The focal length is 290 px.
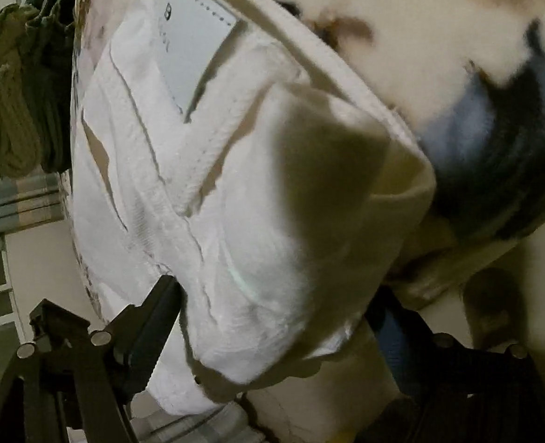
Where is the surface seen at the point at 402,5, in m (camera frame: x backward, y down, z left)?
(-0.068, -0.071, -0.044)

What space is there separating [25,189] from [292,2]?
199.9cm

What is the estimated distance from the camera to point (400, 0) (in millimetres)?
68

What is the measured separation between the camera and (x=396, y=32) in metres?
0.074

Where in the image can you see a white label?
[198, 41]

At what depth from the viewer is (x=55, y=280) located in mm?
1297

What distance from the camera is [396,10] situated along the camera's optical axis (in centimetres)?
7.0

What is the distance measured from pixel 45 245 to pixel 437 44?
1931 millimetres

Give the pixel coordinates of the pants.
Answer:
[254, 214]

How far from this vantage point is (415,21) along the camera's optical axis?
0.223 ft

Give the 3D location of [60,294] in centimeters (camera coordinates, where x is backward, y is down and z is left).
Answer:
(-128.6, 43.5, 120.8)

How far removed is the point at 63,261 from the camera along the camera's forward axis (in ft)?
4.526

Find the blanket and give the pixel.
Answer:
(506, 27)

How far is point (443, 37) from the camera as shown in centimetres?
6.4

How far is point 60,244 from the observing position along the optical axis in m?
1.408
